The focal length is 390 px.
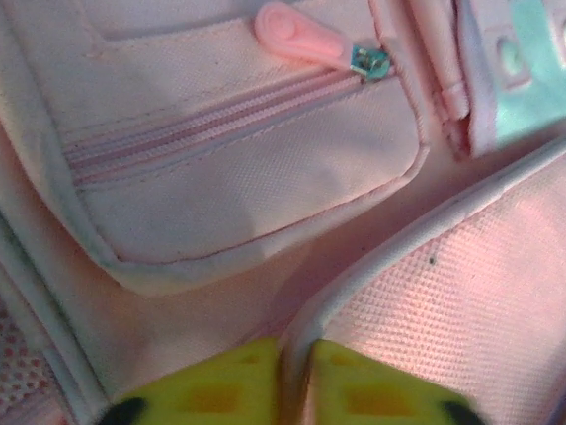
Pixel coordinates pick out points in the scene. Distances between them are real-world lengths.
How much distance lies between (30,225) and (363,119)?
92 mm

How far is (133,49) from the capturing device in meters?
0.090

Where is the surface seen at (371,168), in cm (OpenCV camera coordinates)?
(2.7, -1.3, 11.7)

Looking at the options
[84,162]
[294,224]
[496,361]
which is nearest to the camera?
[84,162]

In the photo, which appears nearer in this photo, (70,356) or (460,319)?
(70,356)

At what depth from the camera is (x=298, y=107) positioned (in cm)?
10.8

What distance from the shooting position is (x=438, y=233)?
111 millimetres

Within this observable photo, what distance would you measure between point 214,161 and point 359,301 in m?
0.051

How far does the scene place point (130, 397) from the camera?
0.063 m

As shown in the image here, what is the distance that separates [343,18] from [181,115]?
60mm

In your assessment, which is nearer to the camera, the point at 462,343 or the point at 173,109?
the point at 173,109

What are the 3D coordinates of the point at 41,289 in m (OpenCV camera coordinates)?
(-0.053, 0.017, 0.085)

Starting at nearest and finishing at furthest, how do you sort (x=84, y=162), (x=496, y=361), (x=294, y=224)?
(x=84, y=162) → (x=294, y=224) → (x=496, y=361)

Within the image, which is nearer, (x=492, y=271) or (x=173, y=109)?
(x=173, y=109)

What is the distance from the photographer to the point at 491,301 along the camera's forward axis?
12.4cm

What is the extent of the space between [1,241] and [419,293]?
4.04 inches

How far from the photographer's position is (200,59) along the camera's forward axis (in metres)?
0.096

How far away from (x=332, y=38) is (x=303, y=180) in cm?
4.2

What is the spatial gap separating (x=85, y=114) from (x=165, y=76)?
0.067 ft

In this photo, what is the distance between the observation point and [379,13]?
122 mm

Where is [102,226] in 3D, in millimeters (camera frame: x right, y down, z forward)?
(-39, 3, 84)

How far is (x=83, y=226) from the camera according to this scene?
82 millimetres

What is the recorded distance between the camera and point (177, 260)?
8.9 centimetres
